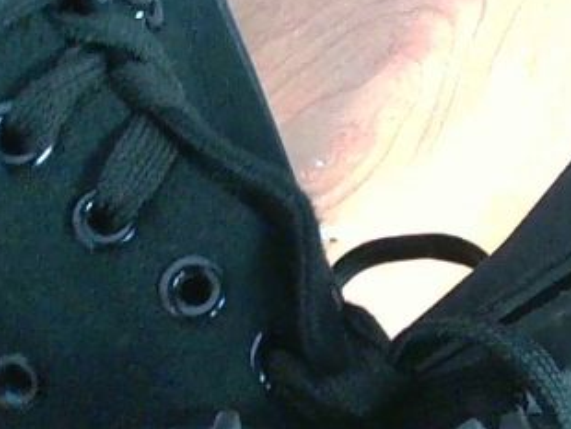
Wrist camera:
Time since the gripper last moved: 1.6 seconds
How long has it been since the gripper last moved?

It has been 1.6 seconds since the gripper last moved.

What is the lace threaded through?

The round eyelets in the dark material

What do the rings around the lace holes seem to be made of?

The rings seem to be made of shiny metal.

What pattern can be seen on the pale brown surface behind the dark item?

Curved wood grain lines

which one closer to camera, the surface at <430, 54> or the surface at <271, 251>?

the surface at <271, 251>

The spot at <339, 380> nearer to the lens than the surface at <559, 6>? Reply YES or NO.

YES

